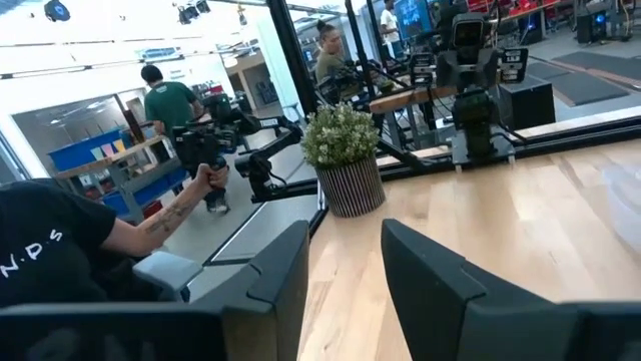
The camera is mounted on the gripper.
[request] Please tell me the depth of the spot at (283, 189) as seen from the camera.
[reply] 93.4 centimetres
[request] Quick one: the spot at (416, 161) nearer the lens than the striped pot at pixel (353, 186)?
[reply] no
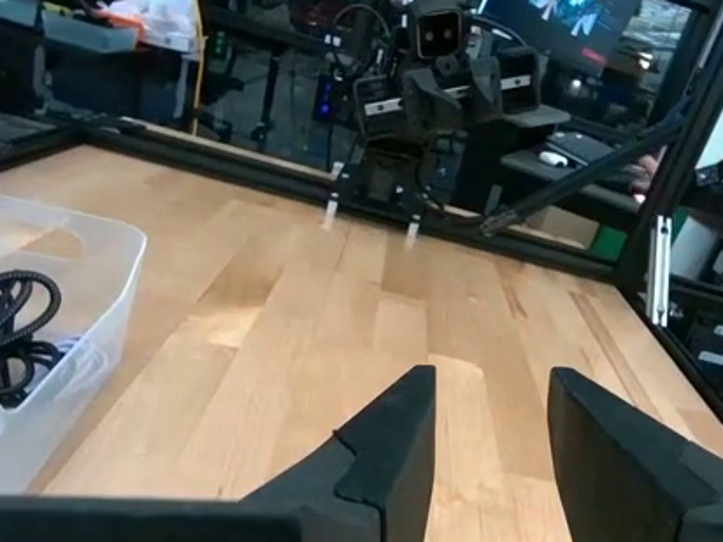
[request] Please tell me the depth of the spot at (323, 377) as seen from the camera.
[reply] 42.0 centimetres
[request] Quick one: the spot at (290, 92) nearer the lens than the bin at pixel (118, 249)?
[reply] no
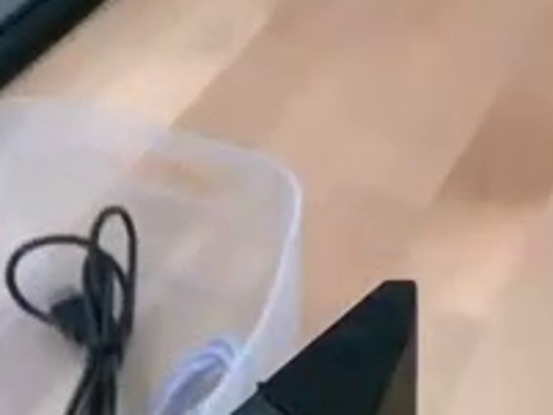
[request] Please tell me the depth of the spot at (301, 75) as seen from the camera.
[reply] 50.1 centimetres
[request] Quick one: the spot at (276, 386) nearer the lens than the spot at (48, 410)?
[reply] yes
